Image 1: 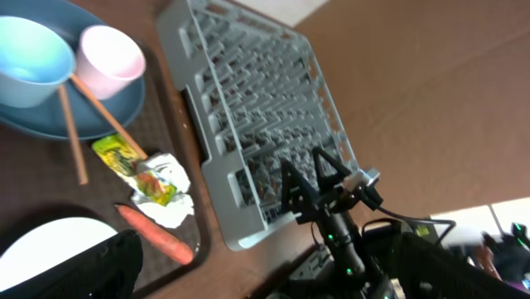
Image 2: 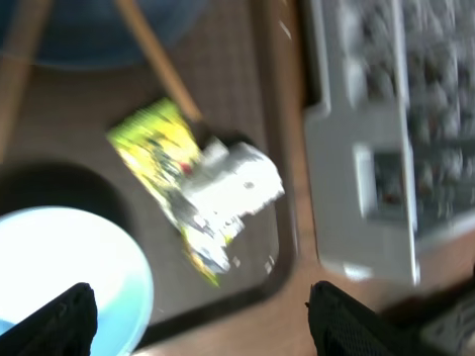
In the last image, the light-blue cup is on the left.
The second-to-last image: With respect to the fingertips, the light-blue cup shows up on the left side of the frame.
